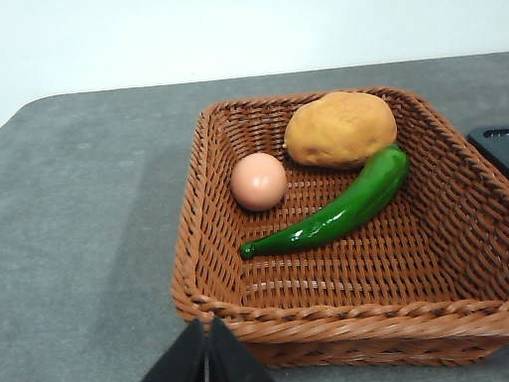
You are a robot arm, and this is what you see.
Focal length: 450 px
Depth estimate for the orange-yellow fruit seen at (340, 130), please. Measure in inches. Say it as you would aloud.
Fourteen inches.

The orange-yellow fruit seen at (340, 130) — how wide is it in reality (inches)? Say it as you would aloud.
Four inches.

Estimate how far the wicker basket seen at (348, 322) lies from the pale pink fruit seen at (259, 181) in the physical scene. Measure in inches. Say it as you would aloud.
Six inches.

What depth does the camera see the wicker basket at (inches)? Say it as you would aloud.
Eight inches.

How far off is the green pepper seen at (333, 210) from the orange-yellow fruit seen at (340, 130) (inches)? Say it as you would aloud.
Three inches.

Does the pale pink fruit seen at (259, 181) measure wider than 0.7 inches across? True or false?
True.

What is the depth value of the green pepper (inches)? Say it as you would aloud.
Twelve inches.

